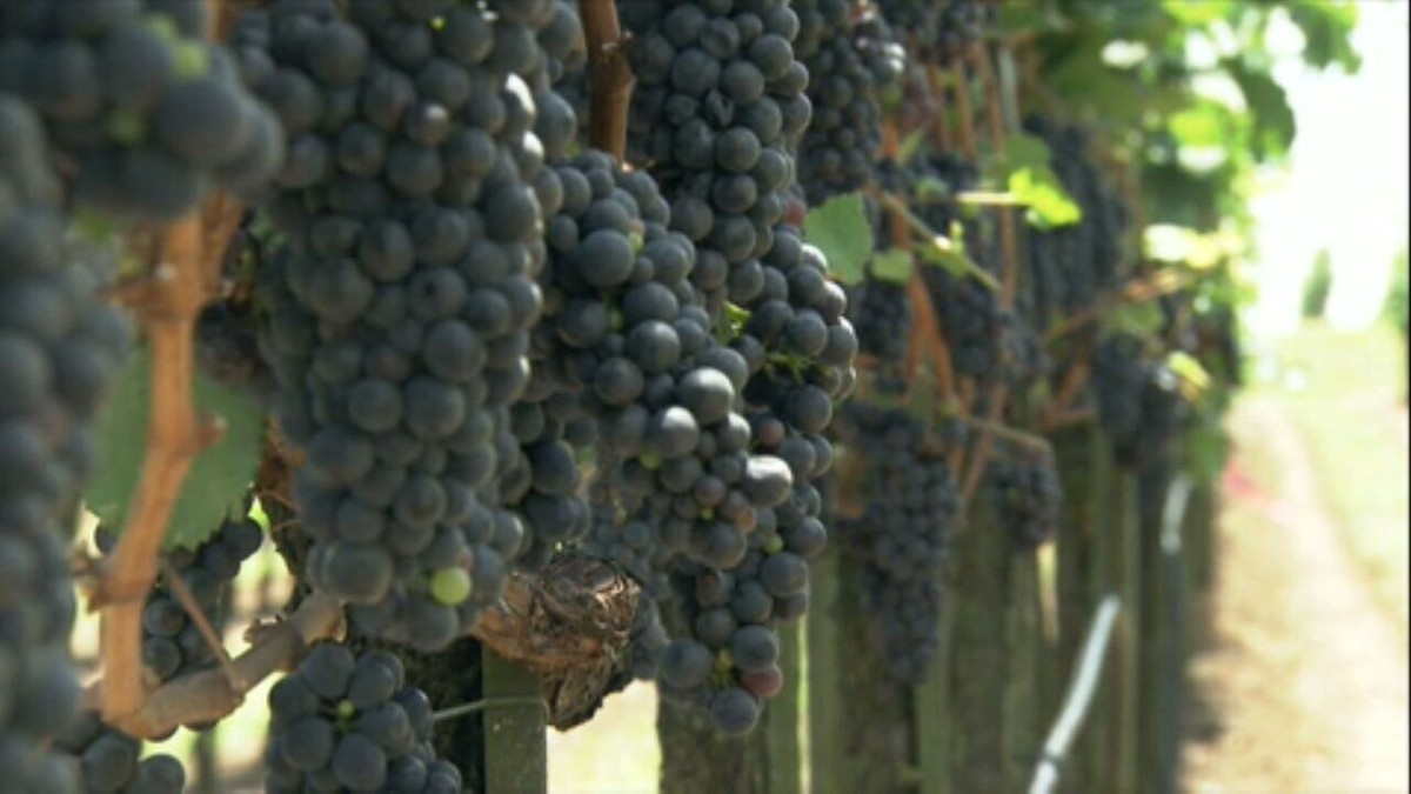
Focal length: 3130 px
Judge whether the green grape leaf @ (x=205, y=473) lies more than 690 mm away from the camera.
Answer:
yep
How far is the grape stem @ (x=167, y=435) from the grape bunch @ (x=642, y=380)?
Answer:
Straight line: 164 mm.
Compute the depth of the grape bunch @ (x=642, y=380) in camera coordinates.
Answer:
Maybe 1014 mm.
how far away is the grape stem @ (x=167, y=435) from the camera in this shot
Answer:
Approximately 928 mm.
